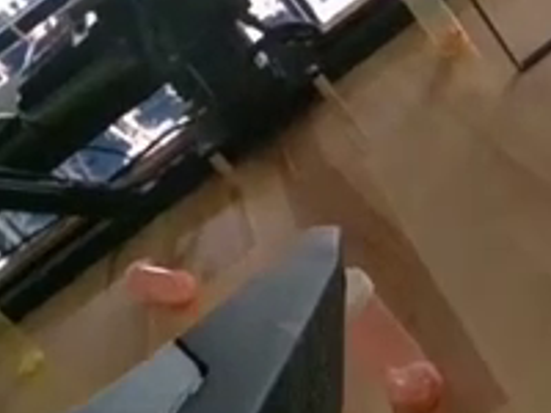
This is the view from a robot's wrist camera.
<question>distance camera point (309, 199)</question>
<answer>About 0.598 m.</answer>
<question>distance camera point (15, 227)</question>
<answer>About 0.842 m.</answer>
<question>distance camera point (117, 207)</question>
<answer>About 0.778 m.</answer>
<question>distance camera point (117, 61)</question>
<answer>About 1.172 m.</answer>
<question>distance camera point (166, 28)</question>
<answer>About 0.714 m.</answer>
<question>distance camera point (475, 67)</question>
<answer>About 0.585 m.</answer>
